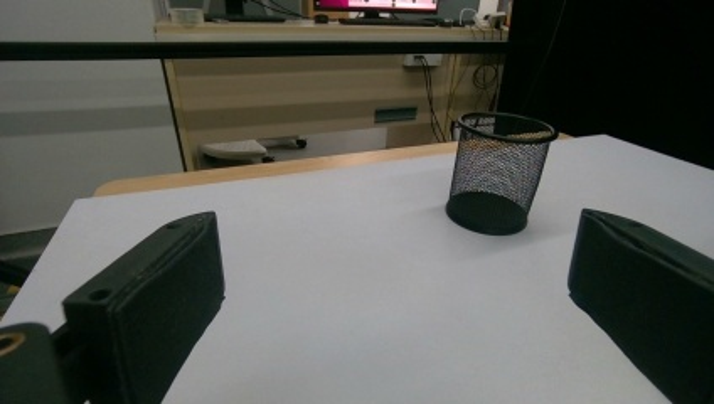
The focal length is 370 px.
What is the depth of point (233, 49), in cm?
106.0
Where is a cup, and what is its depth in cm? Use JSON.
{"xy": [504, 138], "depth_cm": 30.7}
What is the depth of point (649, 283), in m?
0.069
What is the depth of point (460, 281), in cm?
29.0
